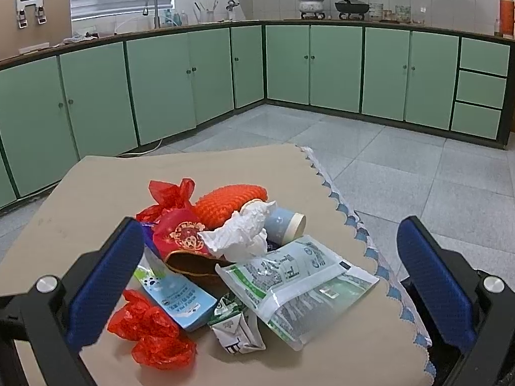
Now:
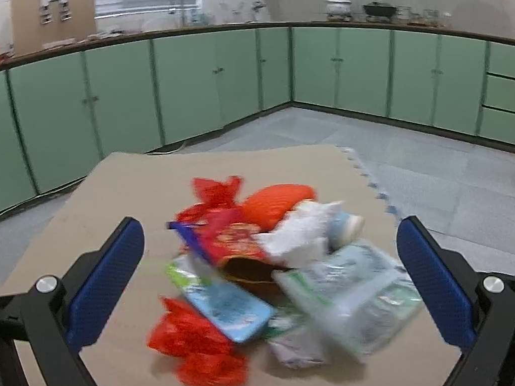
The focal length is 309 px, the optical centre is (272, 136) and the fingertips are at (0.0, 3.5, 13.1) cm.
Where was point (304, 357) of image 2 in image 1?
[243, 343]
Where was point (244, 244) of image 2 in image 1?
[191, 240]
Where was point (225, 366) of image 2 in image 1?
[174, 349]
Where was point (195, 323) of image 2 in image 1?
[148, 310]
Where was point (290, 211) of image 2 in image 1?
[237, 210]
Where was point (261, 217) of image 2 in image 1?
[210, 216]
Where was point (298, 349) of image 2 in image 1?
[237, 335]
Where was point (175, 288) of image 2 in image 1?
[135, 280]
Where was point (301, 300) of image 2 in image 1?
[240, 291]
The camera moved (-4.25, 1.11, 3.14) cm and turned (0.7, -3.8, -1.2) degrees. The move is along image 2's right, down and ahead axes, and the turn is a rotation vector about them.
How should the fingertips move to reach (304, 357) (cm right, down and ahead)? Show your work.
Match in image 1: (243, 343)
Lens distortion: too large to triangulate
Estimated depth ≈ 21.3 cm
Right of the camera ≈ 2.7 cm
Down from the camera ≈ 18.9 cm
From the fingertips = (right, down, depth) - fingertips = (2.7, 18.9, 21.3) - (0.0, 3.5, 13.1) = (2.7, 15.4, 8.2) cm
Would closing now pinch that exact spot? no
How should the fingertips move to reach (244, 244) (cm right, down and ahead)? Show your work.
Match in image 1: (191, 240)
Lens distortion: too large to triangulate
Estimated depth ≈ 27.9 cm
Right of the camera ≈ -2.7 cm
Down from the camera ≈ 10.2 cm
From the fingertips = (right, down, depth) - fingertips = (-2.7, 10.2, 27.9) - (0.0, 3.5, 13.1) = (-2.7, 6.7, 14.8) cm
Would closing now pinch that exact spot? no
